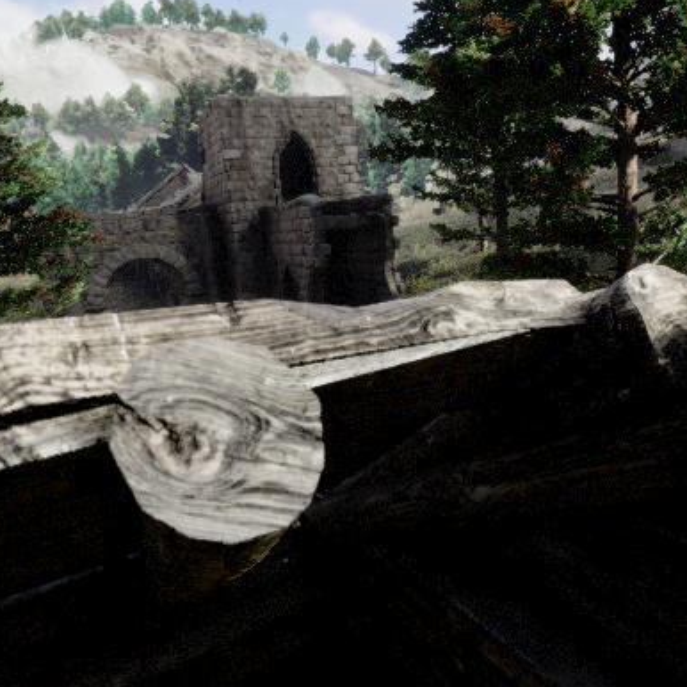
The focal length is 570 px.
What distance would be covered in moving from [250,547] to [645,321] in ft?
2.59

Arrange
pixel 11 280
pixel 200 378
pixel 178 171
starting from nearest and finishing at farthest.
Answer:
pixel 200 378
pixel 11 280
pixel 178 171

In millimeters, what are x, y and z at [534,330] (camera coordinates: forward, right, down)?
(1101, 373, -27)

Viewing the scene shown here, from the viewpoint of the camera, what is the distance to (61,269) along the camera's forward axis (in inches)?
500

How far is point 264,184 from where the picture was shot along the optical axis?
76.8 ft

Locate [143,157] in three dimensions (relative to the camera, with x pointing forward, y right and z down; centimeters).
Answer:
(6078, -2163, -2014)

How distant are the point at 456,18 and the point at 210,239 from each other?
66.2 ft

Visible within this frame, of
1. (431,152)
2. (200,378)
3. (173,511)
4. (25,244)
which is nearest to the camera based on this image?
(173,511)

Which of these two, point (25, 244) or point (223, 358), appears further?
point (25, 244)

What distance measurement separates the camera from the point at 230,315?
0.91 meters

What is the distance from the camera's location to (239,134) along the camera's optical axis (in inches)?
893

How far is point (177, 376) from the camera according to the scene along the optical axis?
79 cm

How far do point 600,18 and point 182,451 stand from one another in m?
5.93

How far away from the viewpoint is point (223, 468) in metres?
0.74

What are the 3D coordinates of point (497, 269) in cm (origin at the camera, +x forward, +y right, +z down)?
(754, 207, -100)

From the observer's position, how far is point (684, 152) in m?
38.2

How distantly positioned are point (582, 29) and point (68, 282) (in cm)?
1196

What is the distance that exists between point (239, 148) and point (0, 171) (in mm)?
12731

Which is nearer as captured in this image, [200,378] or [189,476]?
[189,476]

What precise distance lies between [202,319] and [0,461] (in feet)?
1.04

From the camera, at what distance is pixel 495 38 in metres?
5.82

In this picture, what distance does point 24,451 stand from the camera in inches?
29.3

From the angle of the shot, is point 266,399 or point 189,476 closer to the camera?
point 189,476
